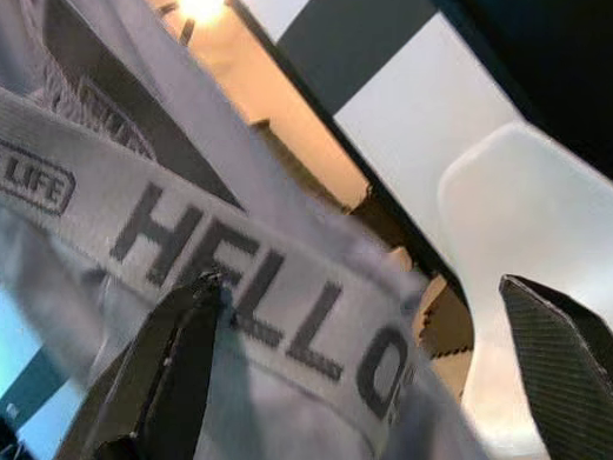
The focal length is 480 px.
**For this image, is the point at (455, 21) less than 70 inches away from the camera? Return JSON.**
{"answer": true}

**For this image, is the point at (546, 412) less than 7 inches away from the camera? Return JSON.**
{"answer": true}

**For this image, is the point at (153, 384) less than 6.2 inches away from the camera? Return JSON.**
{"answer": true}

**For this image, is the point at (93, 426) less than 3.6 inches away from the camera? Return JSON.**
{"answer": true}

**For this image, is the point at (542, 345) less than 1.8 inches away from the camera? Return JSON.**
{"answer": false}

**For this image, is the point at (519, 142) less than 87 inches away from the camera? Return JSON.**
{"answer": true}

